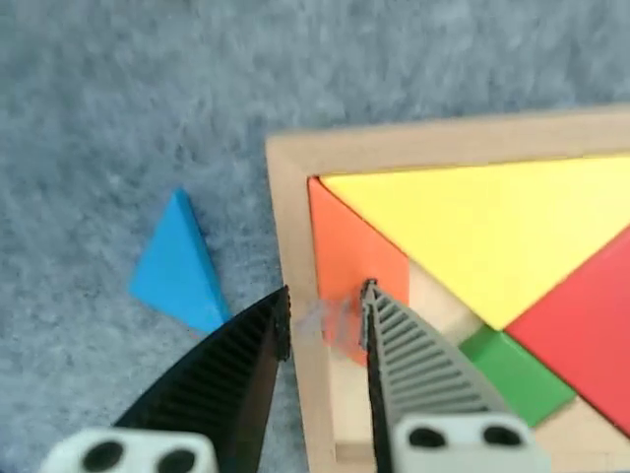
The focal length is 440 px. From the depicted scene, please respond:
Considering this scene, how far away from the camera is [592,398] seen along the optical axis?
139 millimetres

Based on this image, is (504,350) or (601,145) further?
(504,350)

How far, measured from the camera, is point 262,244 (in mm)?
130

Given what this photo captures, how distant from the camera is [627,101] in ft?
0.37

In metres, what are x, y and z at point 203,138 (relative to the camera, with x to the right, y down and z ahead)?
(-0.029, -0.026, 0.117)

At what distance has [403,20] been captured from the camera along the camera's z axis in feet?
0.34

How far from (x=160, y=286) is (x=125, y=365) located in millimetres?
42

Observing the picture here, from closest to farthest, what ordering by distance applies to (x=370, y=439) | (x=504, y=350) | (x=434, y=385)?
(x=434, y=385) < (x=504, y=350) < (x=370, y=439)

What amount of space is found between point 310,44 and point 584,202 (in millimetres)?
79

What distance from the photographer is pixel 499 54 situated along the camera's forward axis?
0.11m

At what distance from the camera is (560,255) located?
0.12 metres

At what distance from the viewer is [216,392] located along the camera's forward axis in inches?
3.52

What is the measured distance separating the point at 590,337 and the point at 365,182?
82mm

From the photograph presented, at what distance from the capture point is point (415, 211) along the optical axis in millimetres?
115

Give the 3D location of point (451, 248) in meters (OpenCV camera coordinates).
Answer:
(0.036, 0.003, 0.119)

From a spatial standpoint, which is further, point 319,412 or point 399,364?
point 319,412

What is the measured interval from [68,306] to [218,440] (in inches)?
3.38

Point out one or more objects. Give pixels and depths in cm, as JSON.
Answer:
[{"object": "light blue triangle", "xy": [178, 266], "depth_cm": 12.3}]
